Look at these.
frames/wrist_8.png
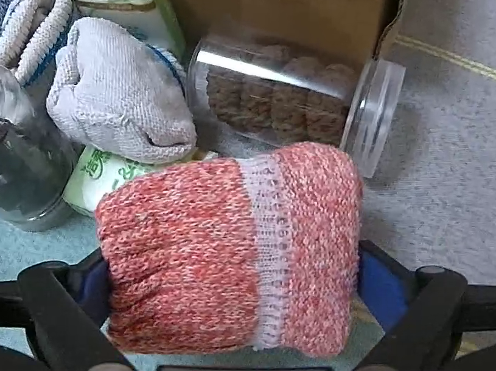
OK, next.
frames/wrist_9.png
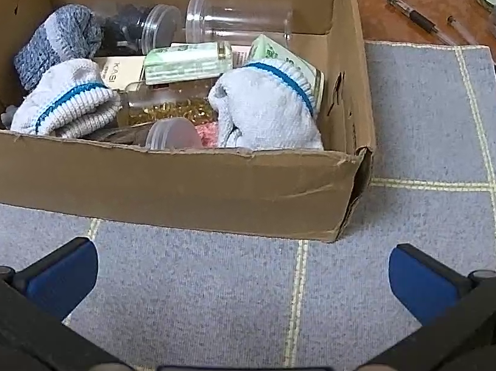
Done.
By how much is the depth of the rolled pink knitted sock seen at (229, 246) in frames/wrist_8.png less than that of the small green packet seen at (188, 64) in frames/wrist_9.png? 19.9 cm
